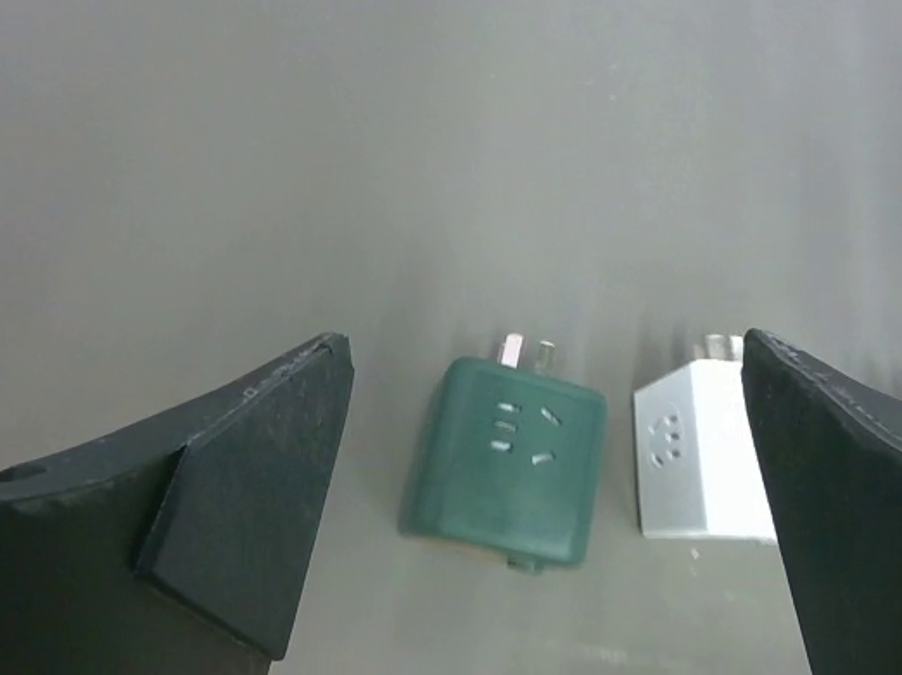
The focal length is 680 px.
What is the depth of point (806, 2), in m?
0.45
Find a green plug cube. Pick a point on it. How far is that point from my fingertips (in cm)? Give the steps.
Where the fingertips would meet: at (543, 348), depth ≈ 14.9 cm
Green plug cube: at (505, 475), depth ≈ 21.2 cm
Ahead = object depth - fingertip depth = 21.2 - 14.9 = 6.3 cm
Right of the fingertips ≈ -1.2 cm
Down from the fingertips ≈ 4.8 cm
Total distance = √(ahead² + right² + down²) = √(6.3² + (-1.2)² + 4.8²) = 8.0 cm
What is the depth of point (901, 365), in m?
0.35
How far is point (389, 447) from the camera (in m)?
0.26
